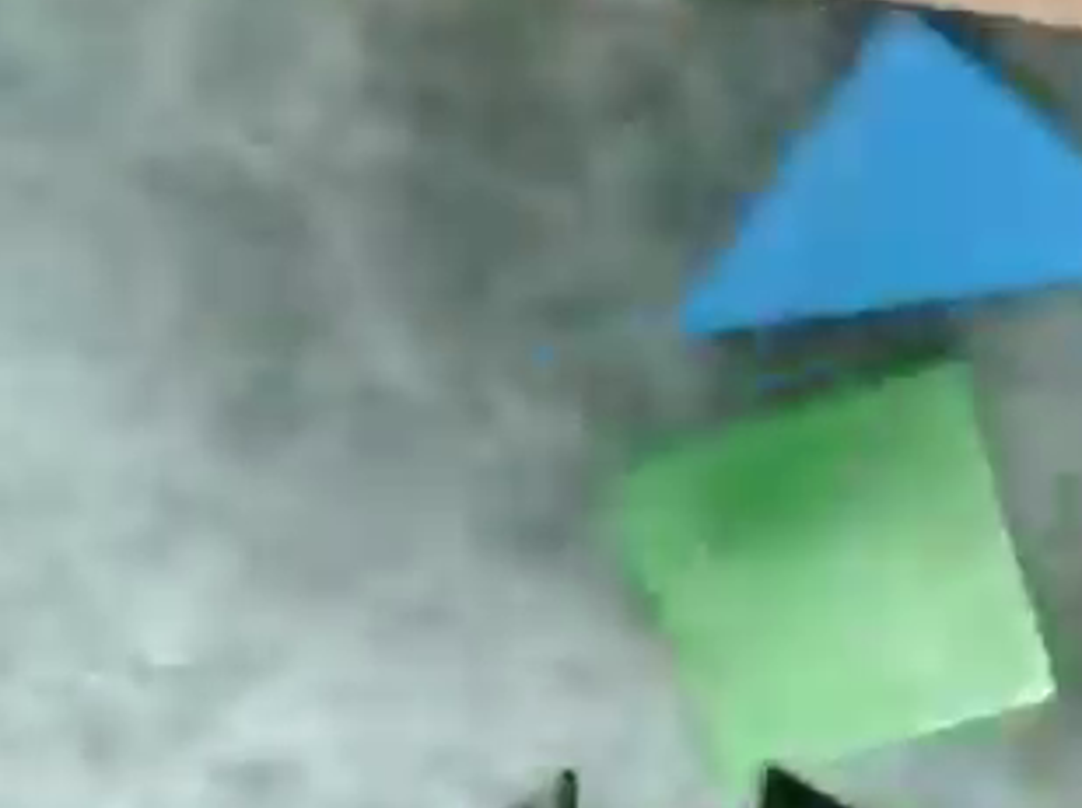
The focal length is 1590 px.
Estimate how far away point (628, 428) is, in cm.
15.8
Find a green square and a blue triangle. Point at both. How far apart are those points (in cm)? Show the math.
Green square: pixel (838, 578), depth ≈ 15.1 cm
Blue triangle: pixel (933, 187), depth ≈ 14.0 cm
Gap in the image plane ≈ 3.5 cm
Depth gap = 15.1 - 14.0 = 1.1 cm
Total distance = √(gap in the image plane² + depth gap²) = √(3.5² + 1.1²) = 3.7 cm
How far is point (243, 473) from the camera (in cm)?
16.6
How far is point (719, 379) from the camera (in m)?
0.156
